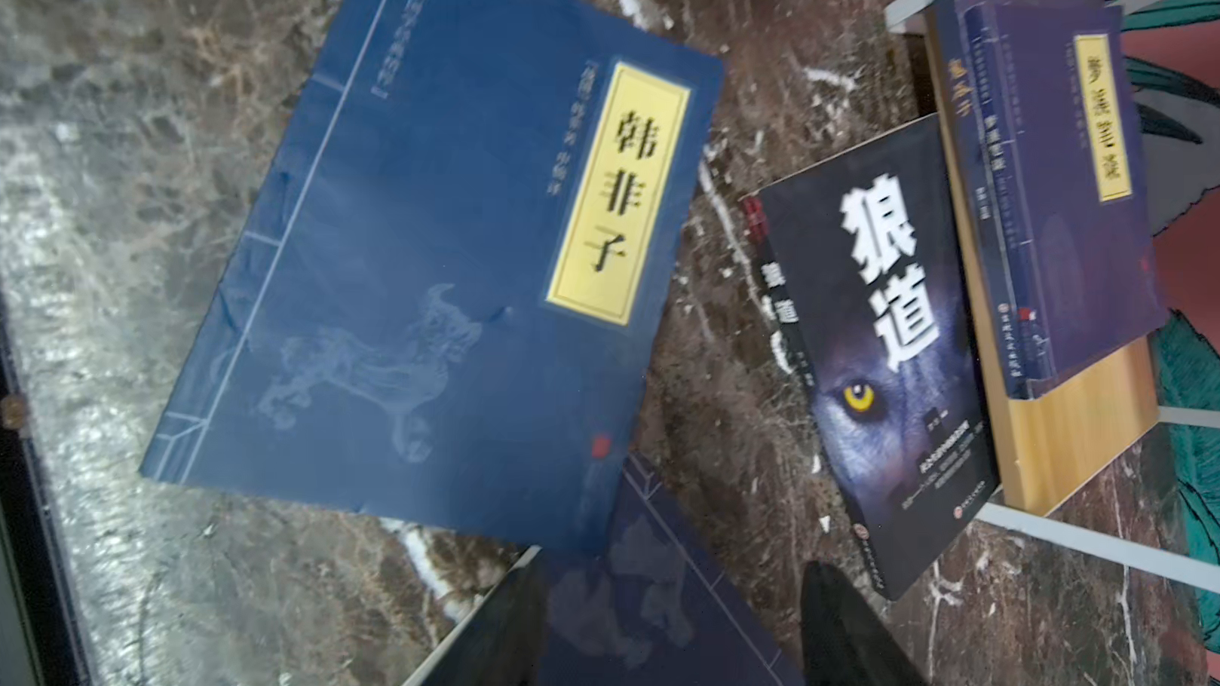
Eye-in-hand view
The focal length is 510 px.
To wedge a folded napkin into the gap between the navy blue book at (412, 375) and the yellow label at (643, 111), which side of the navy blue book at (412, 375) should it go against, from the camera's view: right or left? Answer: Right
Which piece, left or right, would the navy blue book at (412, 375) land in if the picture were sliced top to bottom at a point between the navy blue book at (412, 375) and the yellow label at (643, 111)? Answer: Left
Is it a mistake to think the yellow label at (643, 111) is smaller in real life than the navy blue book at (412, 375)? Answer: No
